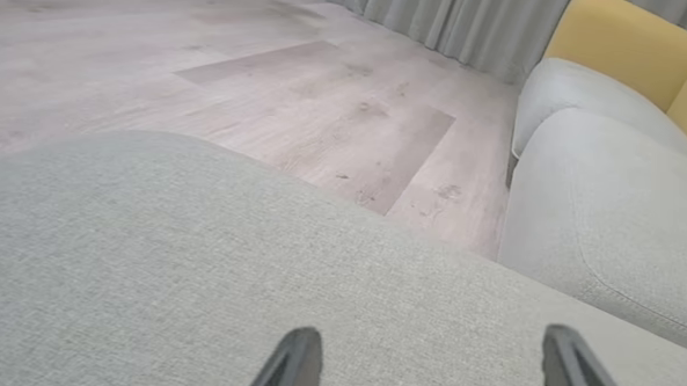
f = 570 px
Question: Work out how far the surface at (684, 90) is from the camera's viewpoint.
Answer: 2.43 meters.

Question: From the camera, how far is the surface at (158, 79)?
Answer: 1.66 meters.

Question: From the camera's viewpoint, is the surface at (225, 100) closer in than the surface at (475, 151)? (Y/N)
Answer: Y.

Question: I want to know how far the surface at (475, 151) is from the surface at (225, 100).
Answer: 0.88 meters.

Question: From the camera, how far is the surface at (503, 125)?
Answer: 2.56 meters.

